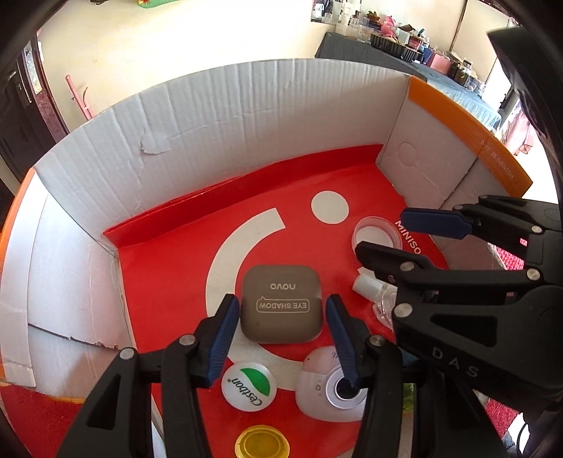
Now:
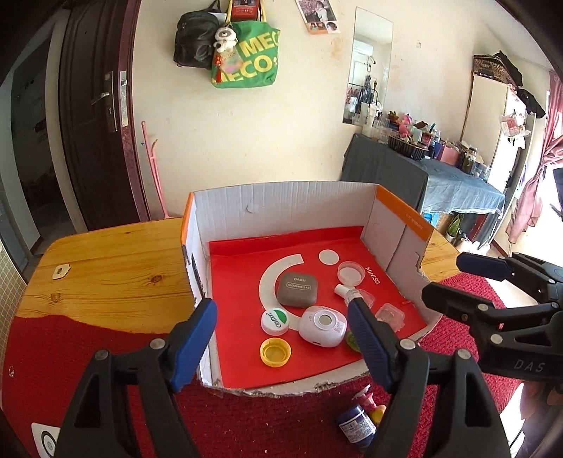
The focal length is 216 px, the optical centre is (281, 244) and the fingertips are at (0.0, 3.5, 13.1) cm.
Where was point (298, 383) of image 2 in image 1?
out of view
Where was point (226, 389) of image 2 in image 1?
out of view
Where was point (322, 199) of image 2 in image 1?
[311, 98]
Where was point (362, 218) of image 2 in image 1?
[383, 132]
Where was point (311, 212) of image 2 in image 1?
[289, 126]
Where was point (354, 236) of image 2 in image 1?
[368, 162]
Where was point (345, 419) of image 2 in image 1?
out of view
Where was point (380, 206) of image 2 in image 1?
[418, 113]
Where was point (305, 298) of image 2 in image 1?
[300, 325]
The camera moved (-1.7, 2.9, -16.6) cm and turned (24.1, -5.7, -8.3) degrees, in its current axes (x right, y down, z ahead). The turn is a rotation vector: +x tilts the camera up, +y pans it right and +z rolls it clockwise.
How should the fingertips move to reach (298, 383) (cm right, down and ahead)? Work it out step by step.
Match in image 1: out of view, so can't triangulate
Depth: about 17.2 cm
Right of the camera: about 1.6 cm
Down from the camera: about 13.1 cm
From the fingertips = (right, down, depth) - fingertips = (1.6, 13.1, 17.2) - (0.0, 3.5, 13.1) = (1.6, 9.6, 4.1) cm
Would the fingertips close on that exact spot? no
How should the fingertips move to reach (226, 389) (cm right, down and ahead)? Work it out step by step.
Match in image 1: out of view, so can't triangulate
Depth: about 13.7 cm
Right of the camera: about -4.4 cm
Down from the camera: about 11.3 cm
From the fingertips = (right, down, depth) - fingertips = (-4.4, 11.3, 13.7) - (0.0, 3.5, 13.1) = (-4.4, 7.8, 0.6) cm
Would the fingertips close on that exact spot? no
